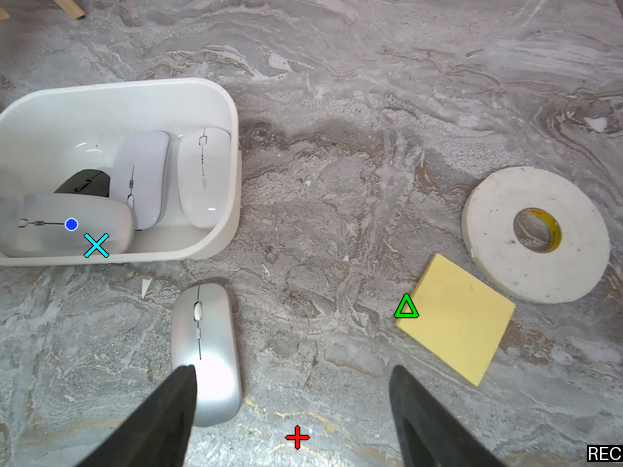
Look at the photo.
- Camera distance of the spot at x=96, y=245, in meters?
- 0.224 metres
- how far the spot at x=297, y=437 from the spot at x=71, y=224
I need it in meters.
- 0.264 metres
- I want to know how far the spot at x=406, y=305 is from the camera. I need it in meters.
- 0.247 metres
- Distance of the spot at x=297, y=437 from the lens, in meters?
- 0.225 metres
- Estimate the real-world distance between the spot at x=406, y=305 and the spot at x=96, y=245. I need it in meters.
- 0.287 metres
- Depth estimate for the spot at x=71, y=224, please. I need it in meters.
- 0.218 metres
